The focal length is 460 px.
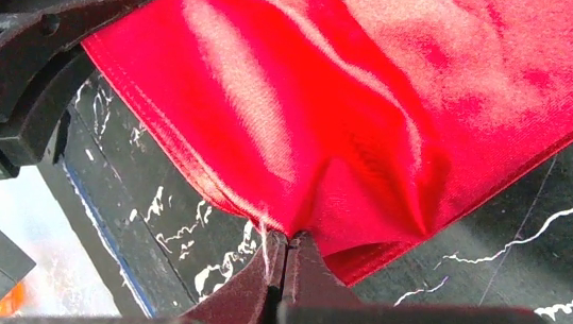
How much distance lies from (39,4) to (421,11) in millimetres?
155

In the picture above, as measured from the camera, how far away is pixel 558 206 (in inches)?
5.72

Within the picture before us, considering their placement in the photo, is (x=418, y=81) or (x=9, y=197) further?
(x=9, y=197)

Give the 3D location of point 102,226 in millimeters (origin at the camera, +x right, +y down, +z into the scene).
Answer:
(-162, 58, 414)

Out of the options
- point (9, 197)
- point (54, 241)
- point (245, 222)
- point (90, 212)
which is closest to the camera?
point (245, 222)

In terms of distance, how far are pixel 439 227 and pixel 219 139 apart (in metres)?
0.090

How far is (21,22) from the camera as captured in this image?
7.01 inches

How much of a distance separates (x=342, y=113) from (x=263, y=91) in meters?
0.033

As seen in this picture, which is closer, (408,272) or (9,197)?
(408,272)

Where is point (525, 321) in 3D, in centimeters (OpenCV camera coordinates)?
(1.8, 1.2, 3.2)

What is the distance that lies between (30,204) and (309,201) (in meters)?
0.496

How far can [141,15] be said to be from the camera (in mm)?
216

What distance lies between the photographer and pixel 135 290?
15.37 inches

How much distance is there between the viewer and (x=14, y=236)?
0.636 metres

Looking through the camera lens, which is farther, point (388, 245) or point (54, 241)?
point (54, 241)

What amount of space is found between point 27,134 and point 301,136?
0.110m

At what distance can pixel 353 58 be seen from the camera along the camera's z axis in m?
0.175

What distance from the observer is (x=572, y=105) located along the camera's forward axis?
135 millimetres

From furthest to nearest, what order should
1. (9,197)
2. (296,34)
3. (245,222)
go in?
1. (9,197)
2. (245,222)
3. (296,34)

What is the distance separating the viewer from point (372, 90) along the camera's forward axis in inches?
6.68

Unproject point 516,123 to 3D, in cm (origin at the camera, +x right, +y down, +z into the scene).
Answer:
(7.5, -1.3, 14.6)

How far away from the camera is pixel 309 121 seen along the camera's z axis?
0.569ft

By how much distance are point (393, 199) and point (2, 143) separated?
0.499 ft
